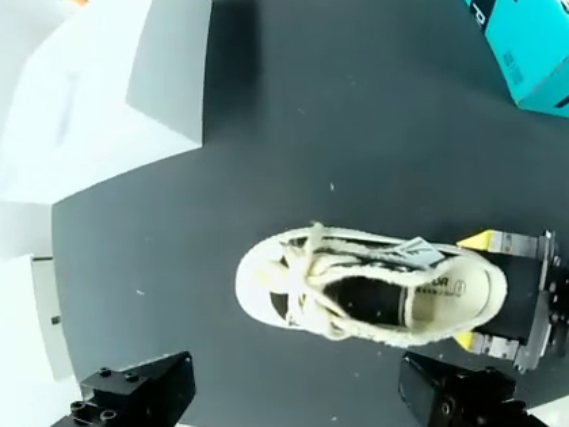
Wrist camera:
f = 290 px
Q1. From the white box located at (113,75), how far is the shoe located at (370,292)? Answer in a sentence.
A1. A straight line from the white box located at (113,75) to the shoe located at (370,292) would be 31.2 cm long.

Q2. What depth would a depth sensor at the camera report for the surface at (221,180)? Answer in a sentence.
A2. Along the camera's viewing axis, the surface at (221,180) is 33.4 cm out.

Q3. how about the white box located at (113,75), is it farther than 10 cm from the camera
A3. Yes.

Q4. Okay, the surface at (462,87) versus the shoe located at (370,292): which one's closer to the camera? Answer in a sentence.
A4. Comparing the surface at (462,87) with the shoe located at (370,292), the nearer to the camera is the shoe located at (370,292).

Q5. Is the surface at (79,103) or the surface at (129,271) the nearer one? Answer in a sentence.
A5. Of the surface at (79,103) and the surface at (129,271), the one in front from the camera's view is the surface at (79,103).

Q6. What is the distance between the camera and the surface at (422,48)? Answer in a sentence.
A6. Along the camera's viewing axis, the surface at (422,48) is 29.1 cm out.

